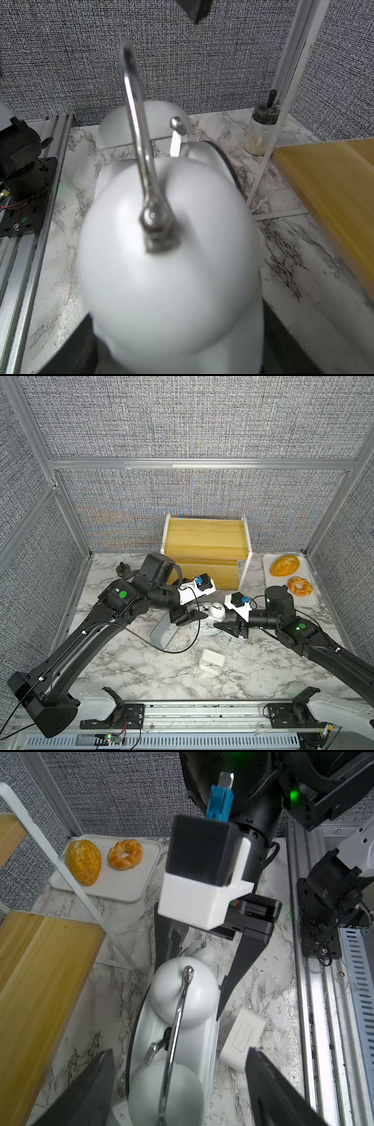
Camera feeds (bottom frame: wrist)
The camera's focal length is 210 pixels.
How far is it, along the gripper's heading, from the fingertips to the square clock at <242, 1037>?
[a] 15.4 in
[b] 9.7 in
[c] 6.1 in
c
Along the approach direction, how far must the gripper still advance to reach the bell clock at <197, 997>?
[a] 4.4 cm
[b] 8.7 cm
a
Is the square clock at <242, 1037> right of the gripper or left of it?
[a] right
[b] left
a
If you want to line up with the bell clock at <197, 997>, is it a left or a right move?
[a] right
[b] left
a
